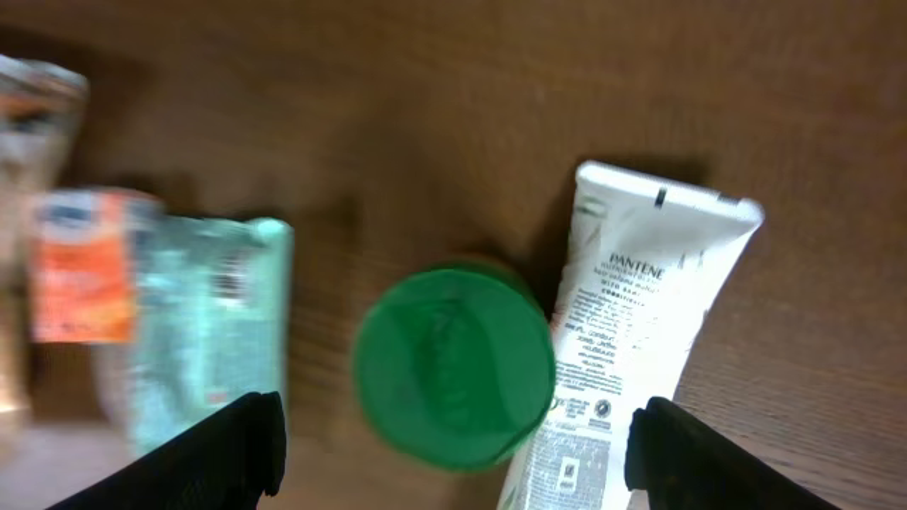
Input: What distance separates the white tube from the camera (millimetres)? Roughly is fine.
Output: Somewhere near 193 millimetres.
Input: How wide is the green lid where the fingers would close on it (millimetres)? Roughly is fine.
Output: 64 millimetres
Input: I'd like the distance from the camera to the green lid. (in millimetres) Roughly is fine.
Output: It's roughly 146 millimetres from the lens.
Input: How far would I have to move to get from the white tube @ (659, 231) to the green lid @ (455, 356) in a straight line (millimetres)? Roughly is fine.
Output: They're about 107 millimetres apart.
